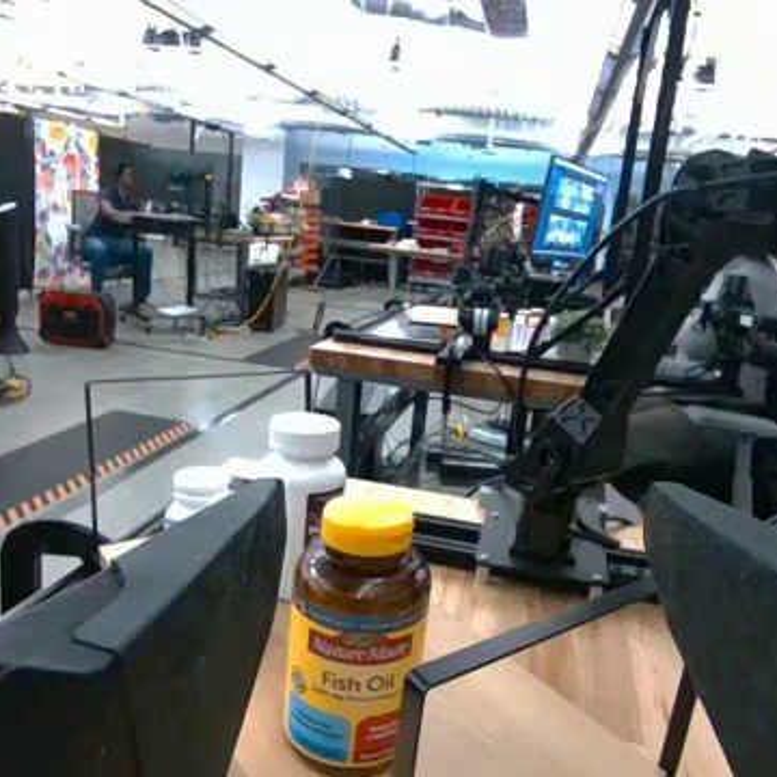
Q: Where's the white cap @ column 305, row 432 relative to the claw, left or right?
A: My answer: left.
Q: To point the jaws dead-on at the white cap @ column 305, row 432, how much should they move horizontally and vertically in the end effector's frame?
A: It's 9.2 cm to the left and 14.2 cm down in the gripper's frame.
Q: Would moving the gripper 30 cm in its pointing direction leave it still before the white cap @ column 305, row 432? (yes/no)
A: yes
